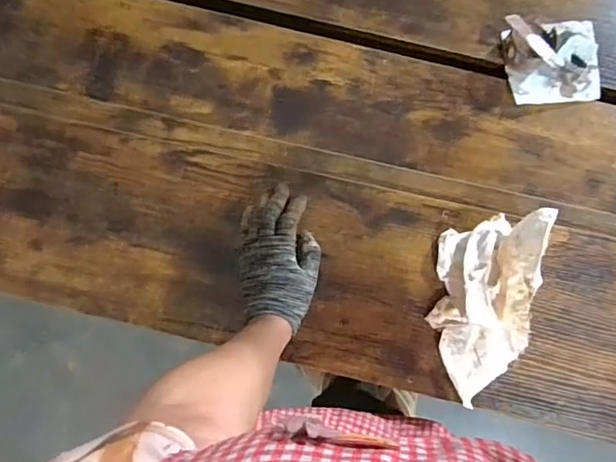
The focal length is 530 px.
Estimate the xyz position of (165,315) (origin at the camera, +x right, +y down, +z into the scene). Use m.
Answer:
(-0.181, 0.107, 0.671)

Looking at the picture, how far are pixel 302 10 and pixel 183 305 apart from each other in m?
0.47

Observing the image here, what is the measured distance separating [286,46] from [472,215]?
16.15 inches

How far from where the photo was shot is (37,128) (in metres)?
0.70

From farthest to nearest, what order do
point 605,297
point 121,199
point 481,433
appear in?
point 481,433 > point 121,199 > point 605,297

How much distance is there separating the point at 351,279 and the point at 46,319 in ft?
4.18

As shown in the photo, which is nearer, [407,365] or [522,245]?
[522,245]

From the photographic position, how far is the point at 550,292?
62.6 centimetres

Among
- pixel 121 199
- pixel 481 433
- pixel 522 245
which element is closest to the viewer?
pixel 522 245

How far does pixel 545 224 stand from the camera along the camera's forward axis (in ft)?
1.77

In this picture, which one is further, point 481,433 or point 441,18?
point 481,433

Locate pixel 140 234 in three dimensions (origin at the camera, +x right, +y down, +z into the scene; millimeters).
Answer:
(-215, 4, 685)

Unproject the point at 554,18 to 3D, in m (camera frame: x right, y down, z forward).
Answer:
(0.372, -0.322, 0.799)

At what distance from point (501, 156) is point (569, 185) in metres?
0.11

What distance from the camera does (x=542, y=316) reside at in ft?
2.03

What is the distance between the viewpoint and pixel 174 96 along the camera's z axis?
2.784 feet

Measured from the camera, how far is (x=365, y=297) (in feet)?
2.14

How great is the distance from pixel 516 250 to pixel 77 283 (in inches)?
21.11

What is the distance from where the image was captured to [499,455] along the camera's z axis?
27.2cm

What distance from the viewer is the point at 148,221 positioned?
684 mm

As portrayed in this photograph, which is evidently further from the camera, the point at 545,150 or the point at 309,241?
the point at 545,150

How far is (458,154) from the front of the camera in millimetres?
787

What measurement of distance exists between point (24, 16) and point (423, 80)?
63.7cm
